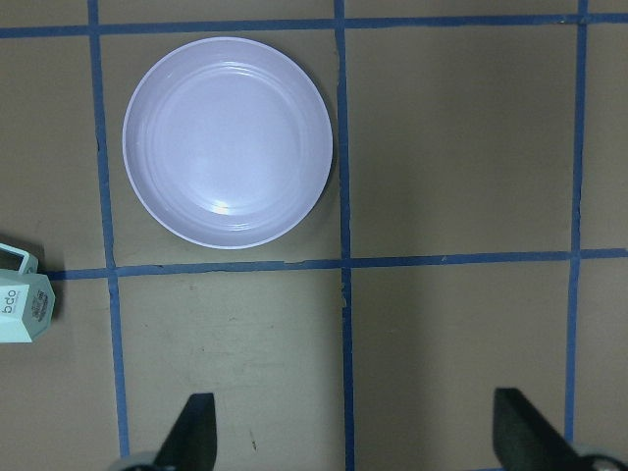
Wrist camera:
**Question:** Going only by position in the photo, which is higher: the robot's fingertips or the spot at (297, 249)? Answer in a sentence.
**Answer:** In the photo, the spot at (297, 249) appears higher than the robot's fingertips.

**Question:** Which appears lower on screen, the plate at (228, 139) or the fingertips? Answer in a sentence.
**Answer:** The fingertips are lower in the frame.

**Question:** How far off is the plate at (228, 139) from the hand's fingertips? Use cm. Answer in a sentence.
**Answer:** Measured from the fingertips, the plate at (228, 139) is 34.6cm away.

